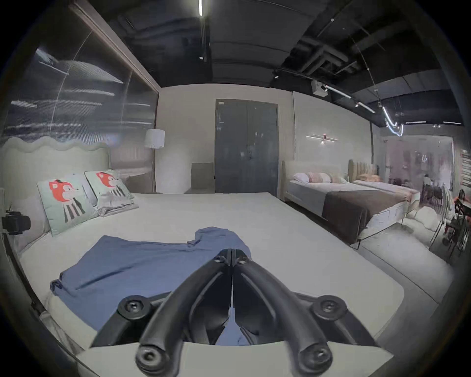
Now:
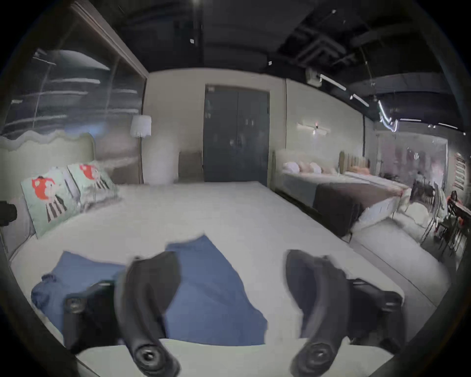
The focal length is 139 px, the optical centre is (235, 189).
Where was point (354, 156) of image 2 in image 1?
[363, 164]
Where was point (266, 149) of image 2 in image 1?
[276, 161]
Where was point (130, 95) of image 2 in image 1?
[143, 109]
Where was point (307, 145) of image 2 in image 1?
[315, 155]
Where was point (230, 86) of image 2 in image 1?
[239, 100]
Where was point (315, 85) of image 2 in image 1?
[321, 95]
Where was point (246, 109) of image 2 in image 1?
[255, 122]
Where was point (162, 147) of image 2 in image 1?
[175, 159]
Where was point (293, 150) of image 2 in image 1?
[302, 161]
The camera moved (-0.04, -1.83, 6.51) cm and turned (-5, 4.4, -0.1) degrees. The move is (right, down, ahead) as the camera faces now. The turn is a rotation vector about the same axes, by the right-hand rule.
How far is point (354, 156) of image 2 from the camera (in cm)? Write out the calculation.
Same point in image 1: (363, 164)
Lens distortion: too large to triangulate
Depth ≈ 340.7 cm
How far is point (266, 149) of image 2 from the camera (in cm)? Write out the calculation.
Same point in image 1: (276, 161)
Lens distortion: small
Without the rotation = (276, 161) rotated by (5, -4.4, 0.1) degrees = (265, 149)
Parallax in x = 265 - 266 = -1 px, too small to triangulate
Depth ≈ 302.7 cm
